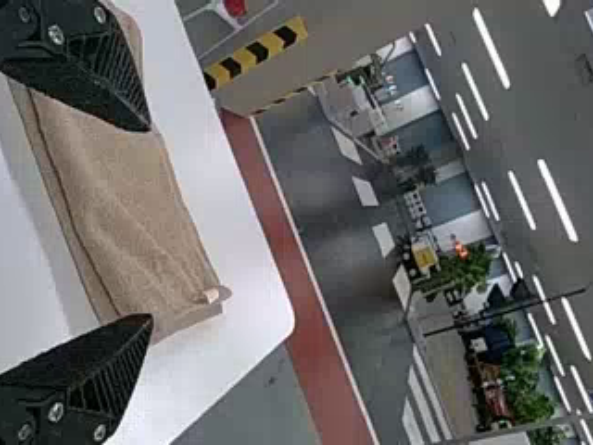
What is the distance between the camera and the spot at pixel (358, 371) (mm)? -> 3471 mm or so.
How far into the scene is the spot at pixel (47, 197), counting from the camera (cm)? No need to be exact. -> It's 34 cm away.
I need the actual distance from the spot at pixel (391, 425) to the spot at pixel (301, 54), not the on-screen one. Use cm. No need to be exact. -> Around 334 cm.
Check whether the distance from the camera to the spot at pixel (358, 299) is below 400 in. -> Yes
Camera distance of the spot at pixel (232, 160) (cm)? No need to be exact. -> The camera is 70 cm from the spot at pixel (232, 160).
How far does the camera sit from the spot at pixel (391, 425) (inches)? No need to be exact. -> The spot at pixel (391, 425) sits about 149 in away.
